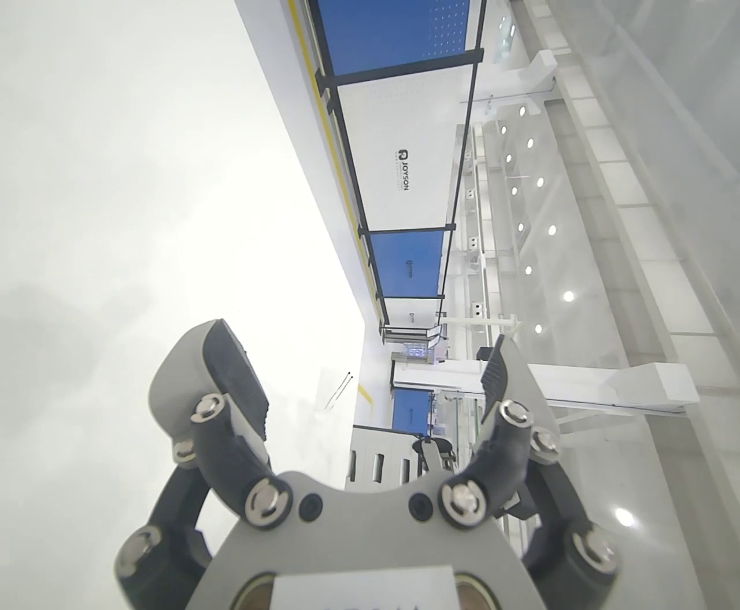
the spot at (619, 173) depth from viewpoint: 3.50 metres
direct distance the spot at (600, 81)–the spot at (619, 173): 1.49 metres
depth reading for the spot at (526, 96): 4.43 metres
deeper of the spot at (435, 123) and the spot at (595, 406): the spot at (595, 406)
